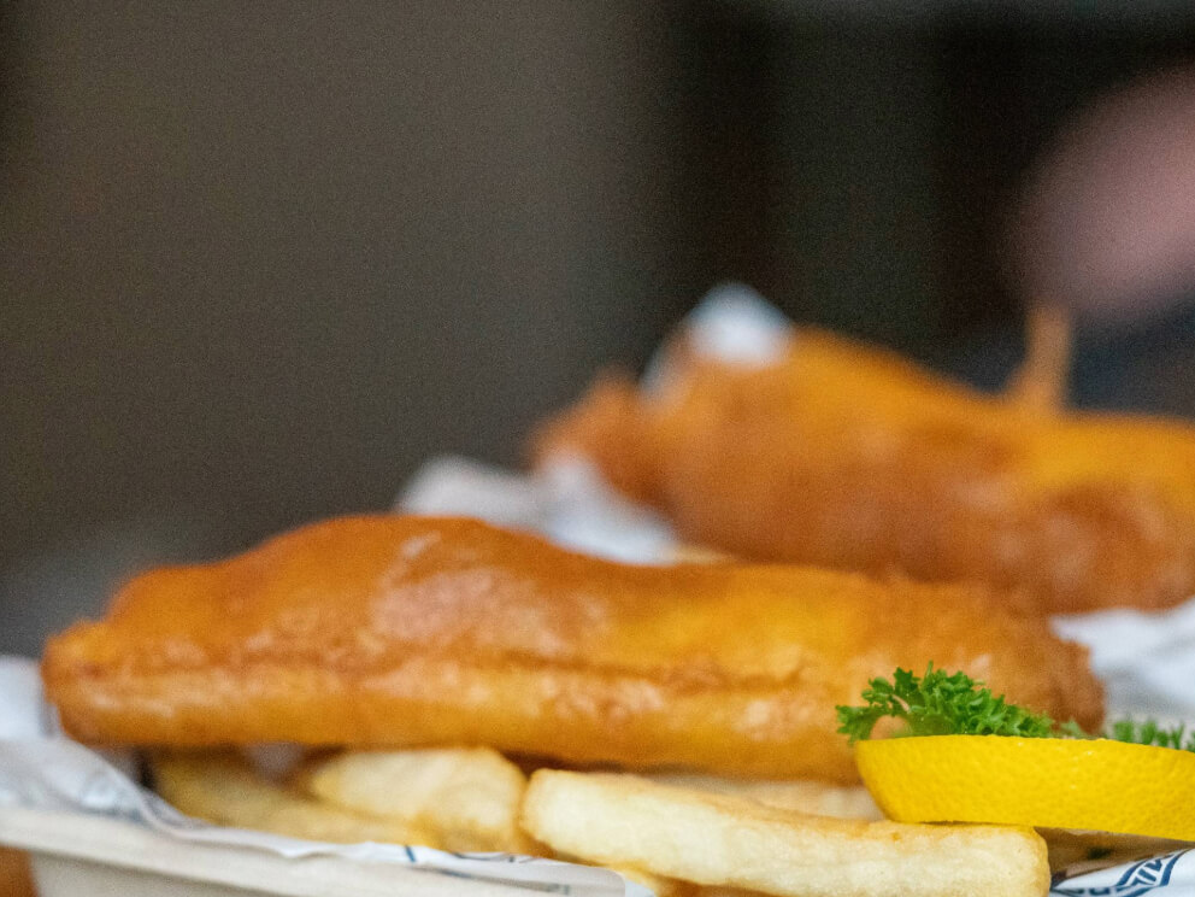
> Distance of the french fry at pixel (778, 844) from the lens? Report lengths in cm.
It's roughly 50cm from the lens.
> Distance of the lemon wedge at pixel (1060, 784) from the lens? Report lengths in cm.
It's roughly 50cm from the lens.
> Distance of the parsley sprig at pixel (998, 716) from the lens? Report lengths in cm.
It's roughly 51cm from the lens.
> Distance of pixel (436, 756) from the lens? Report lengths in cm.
It's roughly 54cm from the lens.
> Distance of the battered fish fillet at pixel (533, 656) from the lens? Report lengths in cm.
It's roughly 54cm from the lens.
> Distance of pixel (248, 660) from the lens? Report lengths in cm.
It's roughly 54cm from the lens.
